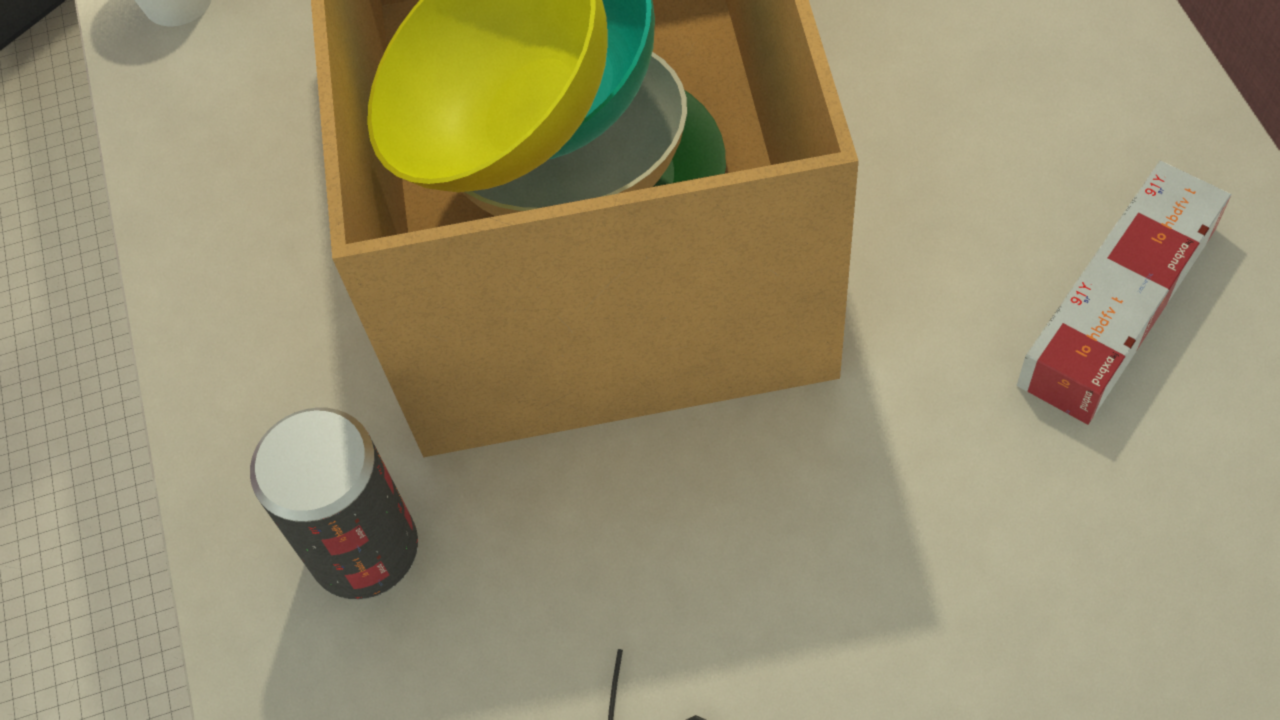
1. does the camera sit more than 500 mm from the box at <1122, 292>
Yes.
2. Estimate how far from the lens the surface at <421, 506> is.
~898 mm.
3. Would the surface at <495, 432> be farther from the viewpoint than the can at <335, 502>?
Yes.
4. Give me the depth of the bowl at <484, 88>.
~885 mm.
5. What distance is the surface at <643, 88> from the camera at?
~950 mm.
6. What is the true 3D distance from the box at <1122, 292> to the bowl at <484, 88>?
~398 mm.
